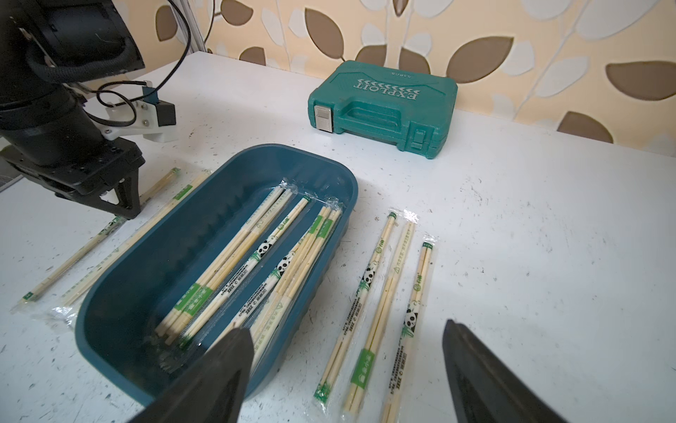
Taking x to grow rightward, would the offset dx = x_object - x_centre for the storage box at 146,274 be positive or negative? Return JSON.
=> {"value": "negative"}
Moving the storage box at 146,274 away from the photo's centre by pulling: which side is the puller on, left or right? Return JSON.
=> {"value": "left"}
